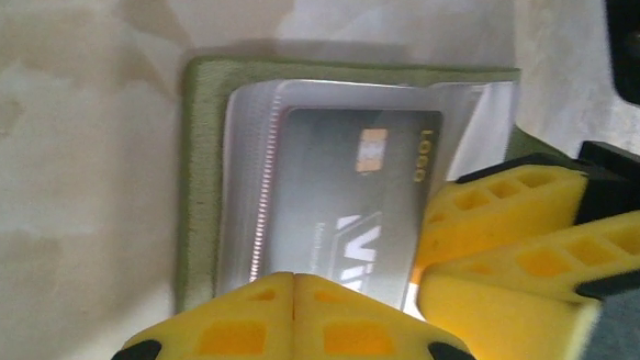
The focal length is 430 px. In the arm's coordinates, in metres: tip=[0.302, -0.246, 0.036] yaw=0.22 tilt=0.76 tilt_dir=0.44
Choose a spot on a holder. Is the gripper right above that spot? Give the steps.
Holder: pixel (201, 201)
Spot straight below the gripper: (269, 279)
Gap right in the image ≈ -0.010 m
Gap up in the image ≈ 0.019 m
Image right, in the arm's axes = (cos(yaw), sin(yaw)) = (cos(0.22), sin(0.22)) = (0.976, 0.218)
Image up, in the arm's axes = (-sin(yaw), cos(yaw)) = (-0.218, 0.976)
Move = gap right × image right + gap up × image up = -0.010 × (0.976, 0.218) + 0.019 × (-0.218, 0.976) = (-0.014, 0.016) m
Goal = tip + move = (0.302, -0.246) + (-0.014, 0.016) = (0.288, -0.230) m
Length of the move = √((-0.014)² + 0.016²) = 0.021 m
Lined up (within 0.02 m)? 0.021 ≥ 0.02, so no
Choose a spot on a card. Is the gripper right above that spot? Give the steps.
Card: pixel (352, 190)
Spot straight below the gripper: (269, 279)
Gap right in the image ≈ 0.023 m
Gap up in the image ≈ 0.016 m
Image right, in the arm's axes = (cos(yaw), sin(yaw)) = (cos(0.22), sin(0.22)) = (0.976, 0.218)
Image up, in the arm's axes = (-sin(yaw), cos(yaw)) = (-0.218, 0.976)
Move = gap right × image right + gap up × image up = 0.023 × (0.976, 0.218) + 0.016 × (-0.218, 0.976) = (0.019, 0.021) m
Goal = tip + move = (0.302, -0.246) + (0.019, 0.021) = (0.321, -0.225) m
Length of the move = √(0.019² + 0.021²) = 0.028 m
Lined up (within 0.02 m)? 0.028 ≥ 0.02, so no
